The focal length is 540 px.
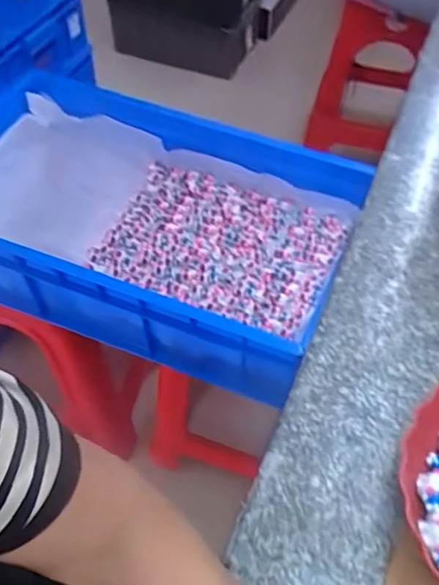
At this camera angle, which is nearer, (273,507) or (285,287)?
(273,507)

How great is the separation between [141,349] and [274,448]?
15.95 inches

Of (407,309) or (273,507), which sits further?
(407,309)

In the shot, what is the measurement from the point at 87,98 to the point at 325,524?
913mm

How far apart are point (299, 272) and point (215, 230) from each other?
0.554 feet

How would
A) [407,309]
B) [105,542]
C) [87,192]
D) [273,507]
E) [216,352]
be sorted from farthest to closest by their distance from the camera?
1. [87,192]
2. [216,352]
3. [407,309]
4. [273,507]
5. [105,542]

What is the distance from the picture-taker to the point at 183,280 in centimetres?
87.0

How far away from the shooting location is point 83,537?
285mm

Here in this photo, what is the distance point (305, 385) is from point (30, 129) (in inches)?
31.37

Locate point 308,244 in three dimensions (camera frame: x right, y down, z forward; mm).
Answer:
(152, -72, 934)

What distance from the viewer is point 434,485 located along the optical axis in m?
0.39

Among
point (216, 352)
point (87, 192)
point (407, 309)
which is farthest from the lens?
point (87, 192)

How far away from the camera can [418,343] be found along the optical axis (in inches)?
20.90

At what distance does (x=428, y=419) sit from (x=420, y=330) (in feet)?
0.46

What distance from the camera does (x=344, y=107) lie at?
2.41m

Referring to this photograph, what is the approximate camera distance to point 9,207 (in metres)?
0.97

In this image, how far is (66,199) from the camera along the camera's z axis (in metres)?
1.01

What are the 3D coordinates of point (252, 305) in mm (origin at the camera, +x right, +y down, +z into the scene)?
(52, 25, 831)

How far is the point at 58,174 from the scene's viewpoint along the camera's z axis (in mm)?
1049

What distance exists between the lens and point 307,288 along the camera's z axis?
2.795 ft

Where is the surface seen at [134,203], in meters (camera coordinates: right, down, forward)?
(-0.146, -0.144, 1.011)

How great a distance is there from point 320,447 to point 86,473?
0.23 metres

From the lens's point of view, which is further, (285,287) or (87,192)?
(87,192)
